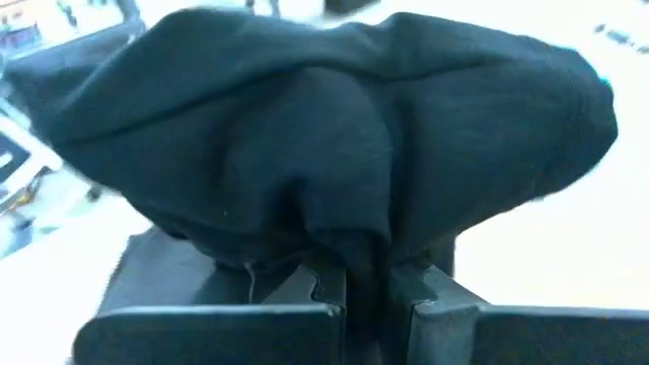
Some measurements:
Q: How far back from the lens is the point at (367, 266)?
A: 8.2 cm
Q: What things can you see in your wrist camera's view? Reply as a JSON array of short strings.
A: ["dark cloth", "gripper jaws", "bright white surface", "blurry background objects"]
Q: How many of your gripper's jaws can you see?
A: Two jaws.
Q: Depth to the surface at (364, 218), please.
A: 8.7 cm
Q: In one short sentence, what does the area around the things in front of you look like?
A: It is a bright, washed-out white surface with blurry clutter toward the upper left.
